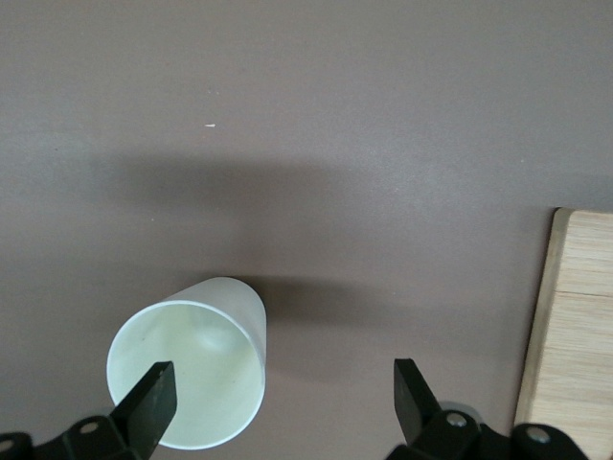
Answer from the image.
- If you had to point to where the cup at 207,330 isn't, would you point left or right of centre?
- Right.
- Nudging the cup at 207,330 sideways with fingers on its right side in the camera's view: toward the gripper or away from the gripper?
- Away from the gripper.
